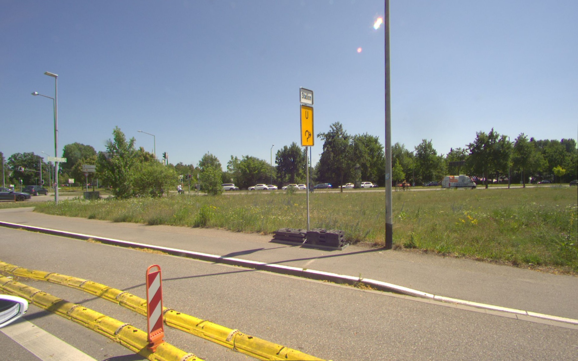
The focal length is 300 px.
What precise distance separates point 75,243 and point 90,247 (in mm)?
962

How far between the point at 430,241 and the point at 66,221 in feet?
44.1

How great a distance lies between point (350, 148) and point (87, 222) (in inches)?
1486

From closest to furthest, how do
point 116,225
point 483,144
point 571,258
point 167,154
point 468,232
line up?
point 571,258 < point 468,232 < point 116,225 < point 167,154 < point 483,144

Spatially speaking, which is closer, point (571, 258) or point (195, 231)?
point (571, 258)

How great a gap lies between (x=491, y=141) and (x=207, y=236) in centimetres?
6218

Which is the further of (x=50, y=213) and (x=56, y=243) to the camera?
(x=50, y=213)

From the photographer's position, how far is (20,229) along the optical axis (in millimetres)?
11136

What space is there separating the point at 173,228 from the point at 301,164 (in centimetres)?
6082

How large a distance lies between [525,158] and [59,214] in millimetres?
70049

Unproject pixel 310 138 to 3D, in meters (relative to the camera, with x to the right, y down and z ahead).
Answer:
(0.50, -1.09, 7.11)

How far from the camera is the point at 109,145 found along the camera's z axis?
77.5 ft

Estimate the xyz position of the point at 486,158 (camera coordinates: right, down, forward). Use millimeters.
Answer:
(34697, -4601, 52001)

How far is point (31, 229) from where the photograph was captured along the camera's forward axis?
1096 cm

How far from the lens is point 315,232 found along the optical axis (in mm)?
6745

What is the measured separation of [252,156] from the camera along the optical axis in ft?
227

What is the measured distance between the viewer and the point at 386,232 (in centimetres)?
731

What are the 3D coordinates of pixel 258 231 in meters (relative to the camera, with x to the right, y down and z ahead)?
(-0.91, 1.28, 8.62)

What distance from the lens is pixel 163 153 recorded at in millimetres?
43951

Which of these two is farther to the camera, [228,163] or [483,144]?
[228,163]

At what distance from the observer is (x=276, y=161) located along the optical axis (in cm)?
7014

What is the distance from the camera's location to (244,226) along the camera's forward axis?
354 inches

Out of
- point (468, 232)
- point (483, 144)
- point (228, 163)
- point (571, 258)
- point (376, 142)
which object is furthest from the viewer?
point (376, 142)
